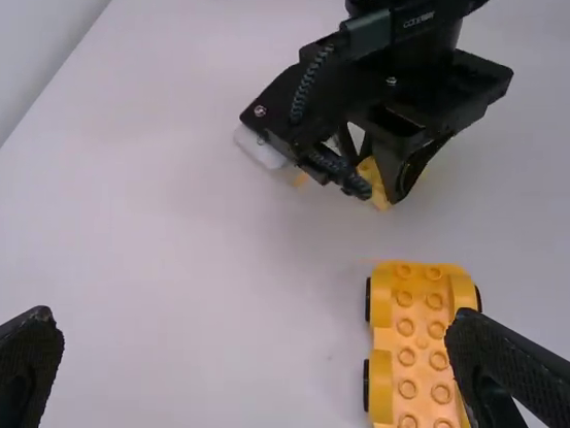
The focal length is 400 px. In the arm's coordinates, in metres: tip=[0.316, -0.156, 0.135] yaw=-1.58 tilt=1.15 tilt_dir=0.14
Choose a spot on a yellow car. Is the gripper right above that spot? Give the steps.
Yellow car: at (415, 299)
Where the gripper would land: (345, 426)
Offset right in the image ≈ 0.051 m
Offset up in the image ≈ 0.058 m
Image right, in the arm's axes = (cos(yaw), sin(yaw)) = (cos(-1.58), sin(-1.58)) = (-0.009, -1.000)
Image up, in the arm's axes = (-sin(yaw), cos(yaw)) = (1.000, -0.009)
Move = offset right × image right + offset up × image up = 0.051 × (-0.009, -1.000) + 0.058 × (1.000, -0.009) = (0.058, -0.052) m
Target = tip + move = (0.316, -0.156) + (0.058, -0.052) = (0.374, -0.208) m
Length of the move = √(0.058² + (-0.052)²) = 0.078 m
Lined up (within 0.02 m)? 0.078 ≥ 0.02, so no
